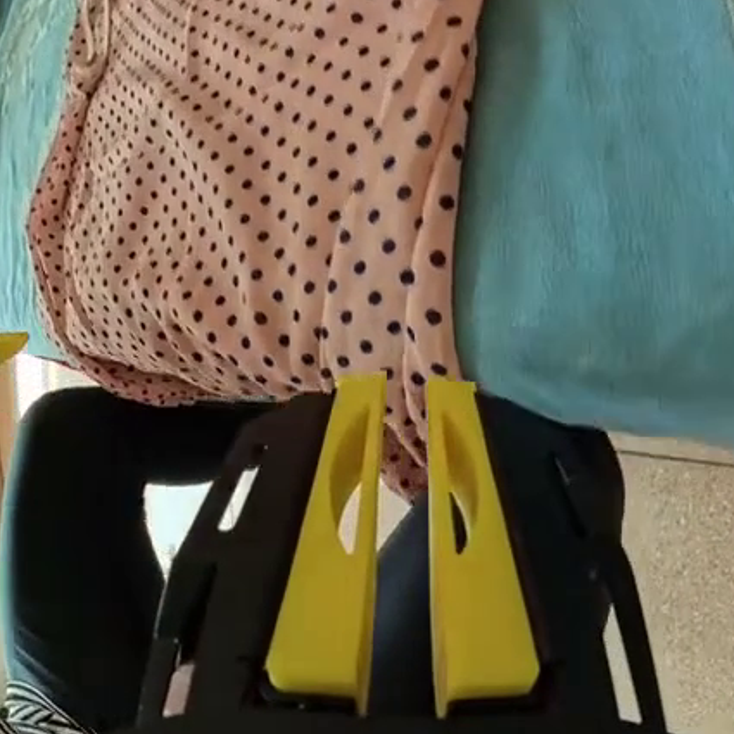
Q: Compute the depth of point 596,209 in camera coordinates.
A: 13.8 centimeters from the camera.
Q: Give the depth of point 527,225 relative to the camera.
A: Point 527,225 sits about 15.2 centimeters away.
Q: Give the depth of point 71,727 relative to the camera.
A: It's 27.6 centimeters away.
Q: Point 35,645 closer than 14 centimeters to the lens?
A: No.
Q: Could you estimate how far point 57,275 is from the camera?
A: Looks like 35.7 centimeters.
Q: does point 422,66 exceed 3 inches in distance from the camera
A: Yes.
